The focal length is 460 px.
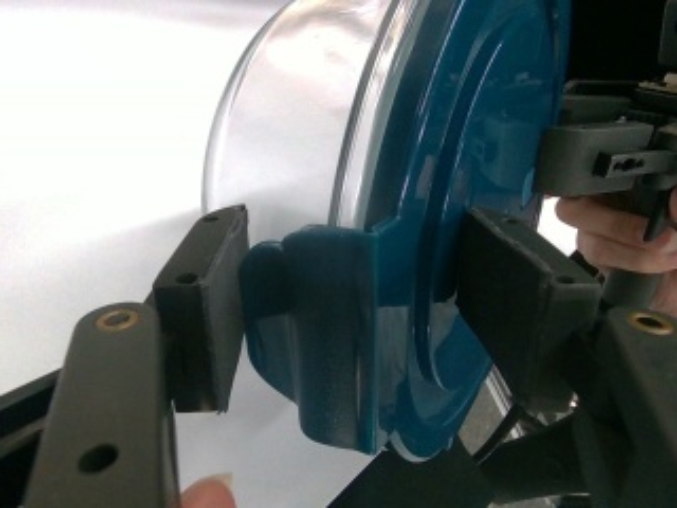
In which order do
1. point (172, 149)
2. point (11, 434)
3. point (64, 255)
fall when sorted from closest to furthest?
point (11, 434) → point (64, 255) → point (172, 149)

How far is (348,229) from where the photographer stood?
91mm

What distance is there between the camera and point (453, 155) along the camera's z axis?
0.326 ft

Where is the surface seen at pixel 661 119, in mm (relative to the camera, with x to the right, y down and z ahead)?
(137, -57, 198)

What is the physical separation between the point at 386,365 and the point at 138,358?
56 mm

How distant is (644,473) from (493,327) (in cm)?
4.4

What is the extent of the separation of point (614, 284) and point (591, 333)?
0.20 m

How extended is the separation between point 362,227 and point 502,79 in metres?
0.06

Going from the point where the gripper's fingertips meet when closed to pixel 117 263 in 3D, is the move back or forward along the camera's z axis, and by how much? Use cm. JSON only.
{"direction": "forward", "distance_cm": 5.6}

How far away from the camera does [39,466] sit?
0.159ft

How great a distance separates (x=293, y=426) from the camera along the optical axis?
0.607 ft

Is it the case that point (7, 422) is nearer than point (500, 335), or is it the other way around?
point (7, 422)

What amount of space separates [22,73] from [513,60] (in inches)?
6.70

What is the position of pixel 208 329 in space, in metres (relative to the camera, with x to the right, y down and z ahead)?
(-0.023, 0.013, 0.079)

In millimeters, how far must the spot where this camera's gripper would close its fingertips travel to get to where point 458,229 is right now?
28

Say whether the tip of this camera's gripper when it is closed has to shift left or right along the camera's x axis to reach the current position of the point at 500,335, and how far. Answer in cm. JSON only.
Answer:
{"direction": "right", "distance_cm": 3.1}

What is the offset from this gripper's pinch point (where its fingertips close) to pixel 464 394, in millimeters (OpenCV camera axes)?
(43, 55, 57)

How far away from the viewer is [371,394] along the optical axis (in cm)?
9.9

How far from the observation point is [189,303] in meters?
0.08

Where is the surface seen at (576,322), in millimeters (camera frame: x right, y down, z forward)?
(41, 12, 80)

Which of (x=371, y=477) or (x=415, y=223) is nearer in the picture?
(x=415, y=223)

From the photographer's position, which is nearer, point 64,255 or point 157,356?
point 157,356

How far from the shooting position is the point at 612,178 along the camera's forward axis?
0.16 m

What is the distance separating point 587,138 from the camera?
15.3 cm

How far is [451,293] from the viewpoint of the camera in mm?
123

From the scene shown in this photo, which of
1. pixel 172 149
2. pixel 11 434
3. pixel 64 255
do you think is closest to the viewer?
pixel 11 434

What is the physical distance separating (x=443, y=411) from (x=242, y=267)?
0.09 meters
